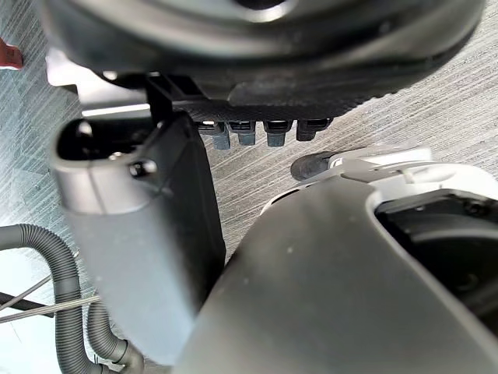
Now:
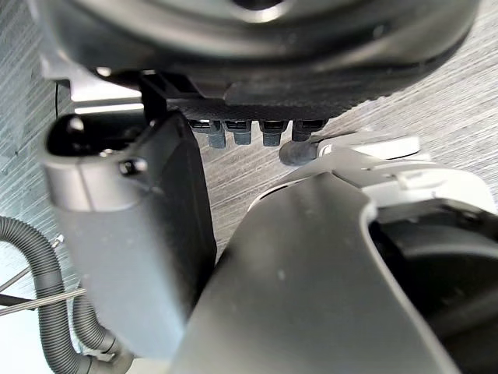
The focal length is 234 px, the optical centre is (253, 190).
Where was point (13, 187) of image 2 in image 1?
[44, 201]
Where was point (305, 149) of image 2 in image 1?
[316, 165]
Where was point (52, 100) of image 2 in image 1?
hidden
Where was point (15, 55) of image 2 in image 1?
hidden
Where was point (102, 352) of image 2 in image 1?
[113, 362]
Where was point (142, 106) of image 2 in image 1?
moved
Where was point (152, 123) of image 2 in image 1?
on the gripper
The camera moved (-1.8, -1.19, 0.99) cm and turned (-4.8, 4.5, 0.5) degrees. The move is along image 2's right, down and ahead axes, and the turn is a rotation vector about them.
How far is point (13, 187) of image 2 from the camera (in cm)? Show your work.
Same point in image 1: (44, 201)
Lens distortion: small
With the camera's turn undone = (44, 201) rotated by (4.8, -4.5, -0.5) degrees = (9, 184)
Shift in x = 9 − 13 = -4 px, too small to triangulate
Depth by eye ≈ 88.3 cm
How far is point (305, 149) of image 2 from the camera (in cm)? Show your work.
Same point in image 1: (316, 165)
Lens distortion: small
With the camera's turn undone = (316, 165) rotated by (4.8, -4.5, -0.5) degrees = (297, 145)
Shift in x = 297 − 305 = -8 px, too small to triangulate
Depth by eye ≈ 57.0 cm
